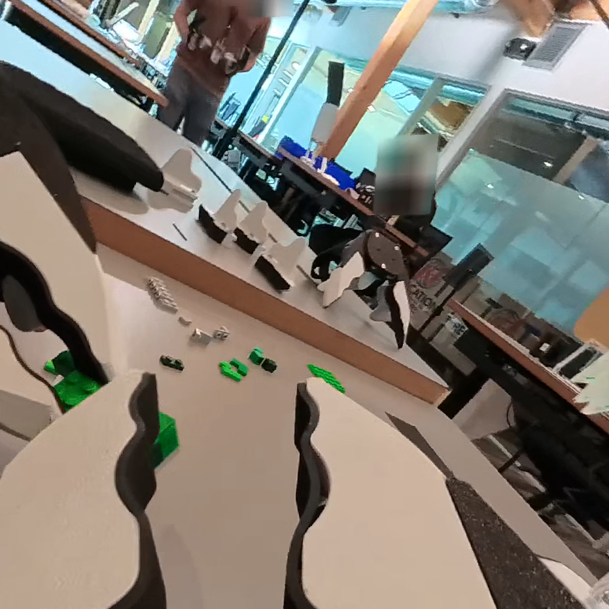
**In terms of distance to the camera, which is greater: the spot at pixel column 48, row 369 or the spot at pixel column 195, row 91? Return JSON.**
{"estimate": "spot at pixel column 195, row 91"}

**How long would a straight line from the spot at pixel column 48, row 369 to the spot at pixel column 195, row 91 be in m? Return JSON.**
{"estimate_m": 2.94}

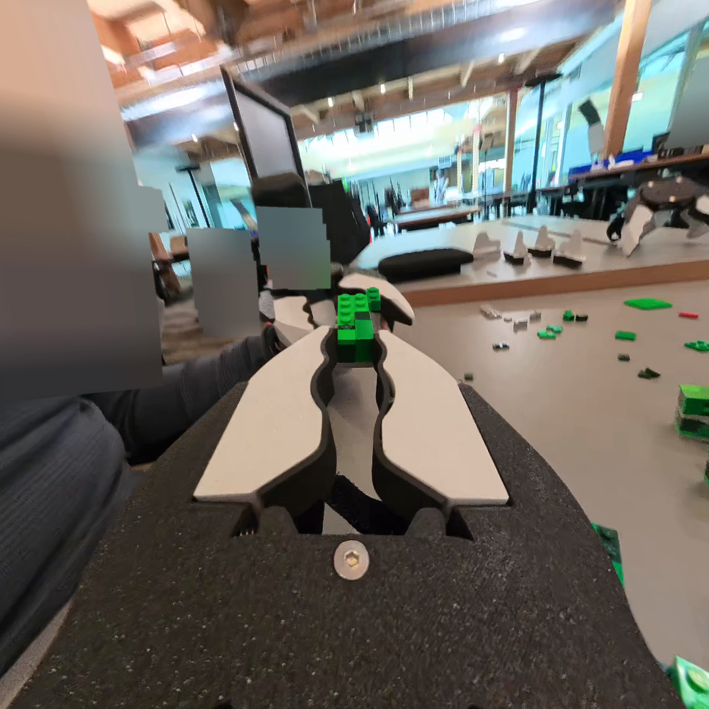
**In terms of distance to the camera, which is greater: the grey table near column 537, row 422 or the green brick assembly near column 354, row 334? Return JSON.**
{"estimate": "grey table"}

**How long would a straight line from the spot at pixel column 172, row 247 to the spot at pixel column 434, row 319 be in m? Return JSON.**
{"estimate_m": 5.40}

